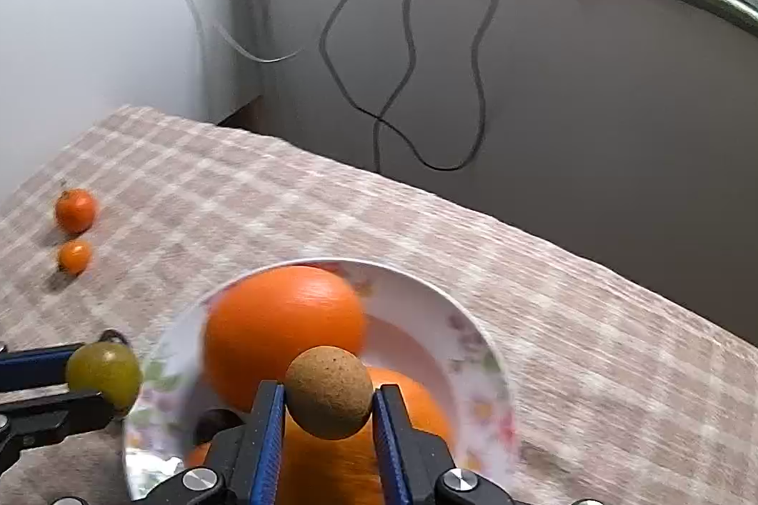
Input: Measure the width of the small brown fruit seen at (328, 381) from the image.
Output: Approximately 2.6 cm.
Input: The small brown fruit seen at (328, 381) and the plate seen at (471, 348): which of them is farther from the lens?
Output: The plate.
Input: How far does the camera sit from the large oranges seen at (286, 326)?
Output: Approximately 17.3 cm.
